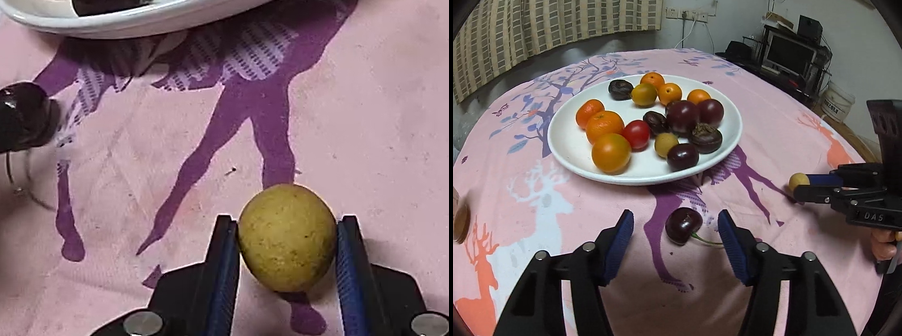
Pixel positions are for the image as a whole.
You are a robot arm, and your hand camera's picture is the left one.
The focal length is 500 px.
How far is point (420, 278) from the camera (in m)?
0.125
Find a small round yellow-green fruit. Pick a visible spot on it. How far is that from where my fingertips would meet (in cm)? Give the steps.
Where the fingertips would meet: at (292, 244), depth ≈ 12.9 cm
Small round yellow-green fruit: at (287, 237), depth ≈ 11.4 cm
Forward = object depth - fingertip depth = 11.4 - 12.9 = -1.5 cm
Right of the fingertips ≈ -0.1 cm
Down from the fingertips ≈ -0.6 cm
Straight-line distance = sqrt(forward^2 + right^2 + down^2) = sqrt((-1.5)^2 + (-0.1)^2 + (-0.6)^2) = 1.6 cm
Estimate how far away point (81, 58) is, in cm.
21.5
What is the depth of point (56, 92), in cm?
20.5
